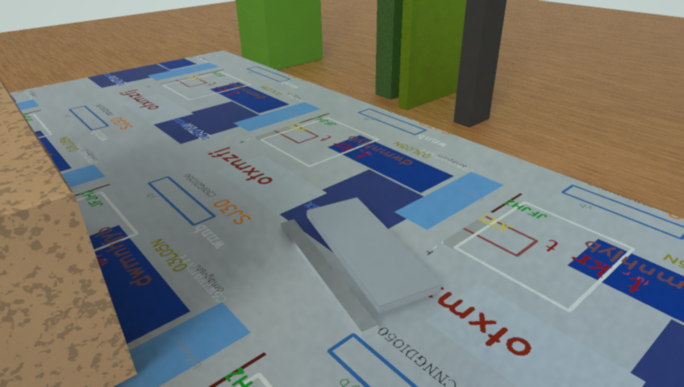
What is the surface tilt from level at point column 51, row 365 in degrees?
90

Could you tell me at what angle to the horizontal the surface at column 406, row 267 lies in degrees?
0

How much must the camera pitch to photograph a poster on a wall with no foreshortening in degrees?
31

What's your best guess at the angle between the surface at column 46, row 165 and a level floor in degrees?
0

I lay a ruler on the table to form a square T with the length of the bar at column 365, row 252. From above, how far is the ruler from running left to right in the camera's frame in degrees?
25

